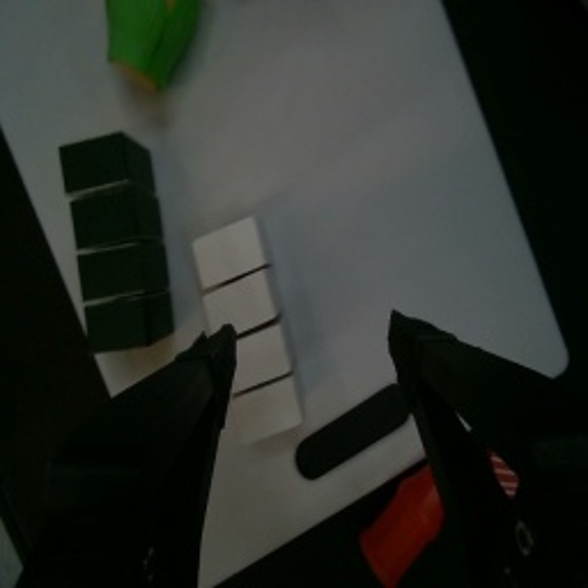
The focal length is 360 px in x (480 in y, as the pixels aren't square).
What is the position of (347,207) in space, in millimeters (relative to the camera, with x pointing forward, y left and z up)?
(228, -33, 40)

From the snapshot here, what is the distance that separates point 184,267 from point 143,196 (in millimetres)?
42

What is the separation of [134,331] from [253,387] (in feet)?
0.230

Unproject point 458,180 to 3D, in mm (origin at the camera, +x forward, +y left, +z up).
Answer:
(225, -102, 53)

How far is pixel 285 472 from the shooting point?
239 millimetres

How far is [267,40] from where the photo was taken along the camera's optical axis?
0.226 metres

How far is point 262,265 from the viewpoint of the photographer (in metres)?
0.199

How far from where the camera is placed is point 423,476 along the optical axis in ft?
0.754

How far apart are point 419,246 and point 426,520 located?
0.126 meters

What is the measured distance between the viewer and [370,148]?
0.226 meters

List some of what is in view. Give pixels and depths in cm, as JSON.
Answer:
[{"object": "white board", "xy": [368, 161], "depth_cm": 22.6}, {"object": "dark green roll", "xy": [115, 237], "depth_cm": 19.8}, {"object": "white sushi roll", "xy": [244, 304], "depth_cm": 20.0}]

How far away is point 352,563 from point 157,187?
0.749 ft

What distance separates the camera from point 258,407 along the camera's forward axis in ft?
0.660

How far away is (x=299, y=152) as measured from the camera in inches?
8.95

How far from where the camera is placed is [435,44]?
0.223 meters
